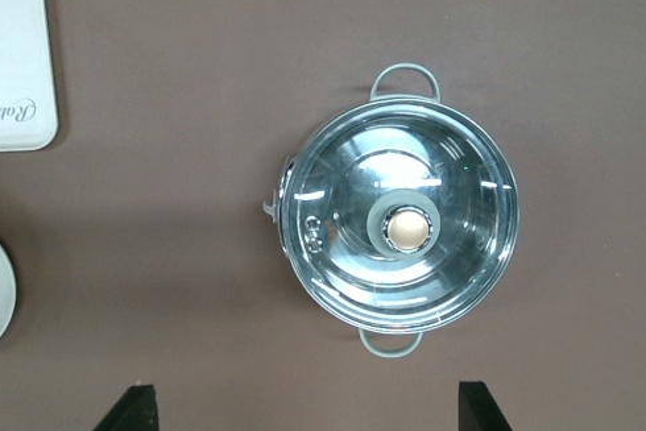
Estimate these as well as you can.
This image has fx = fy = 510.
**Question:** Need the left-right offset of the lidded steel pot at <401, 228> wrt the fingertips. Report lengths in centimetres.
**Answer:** 6.9 centimeters right

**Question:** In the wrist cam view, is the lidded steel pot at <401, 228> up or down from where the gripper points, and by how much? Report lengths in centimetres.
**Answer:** 0.3 centimeters up

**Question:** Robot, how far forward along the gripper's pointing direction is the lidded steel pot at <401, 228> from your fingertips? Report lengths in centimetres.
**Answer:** about 31.1 centimeters

